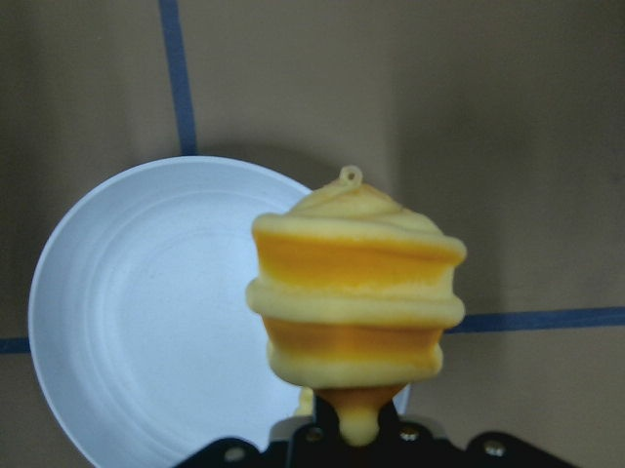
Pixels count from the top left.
Input: The plate @ column 146, row 313 and the surface at column 76, row 124: distance? Report lengths in m. Digits only.
Output: 0.110
Input: What is the direct line distance between the surface at column 468, row 86 and the bread @ column 355, row 292? Report lengths in m. Digits only.
Output: 0.136
Input: i need the depth for the surface at column 468, row 86
Report lengths in m. Digits only.
Output: 0.214
Input: Answer this for the image: the surface at column 333, row 160 closer to the camera than the bread @ column 355, row 292? True or false?
Output: false
Input: Tell me how far it is between the surface at column 171, row 356 and the surface at column 191, row 226. Report lengths in m. Digits only.
Output: 0.078
Input: What is the true 3D distance from the surface at column 333, row 160 to the surface at column 497, row 381? Report lengths in m. Digits only.
Output: 0.144
Input: Report the depth value at the surface at column 171, row 356. Report lengths in m. Digits only.
Output: 0.261
Input: Depth reading at the surface at column 162, row 34? Report lengths in m. Digits only.
Output: 0.229
